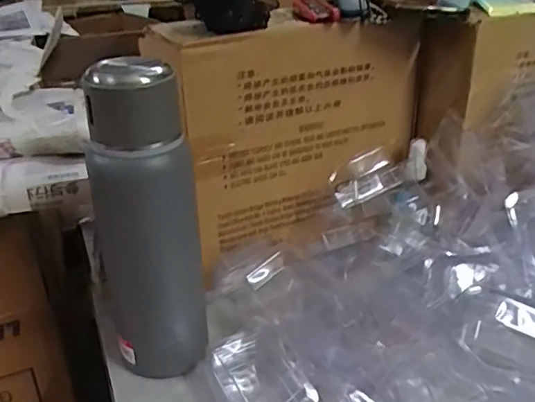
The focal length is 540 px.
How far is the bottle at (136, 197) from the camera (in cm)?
44.7
